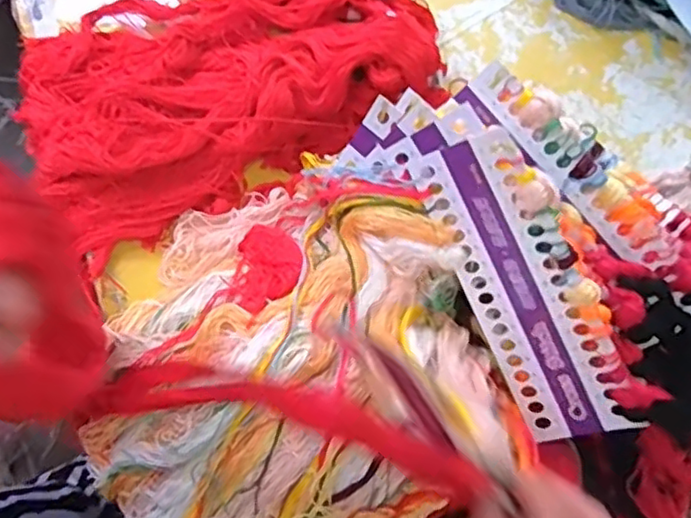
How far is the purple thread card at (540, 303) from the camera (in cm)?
47.9
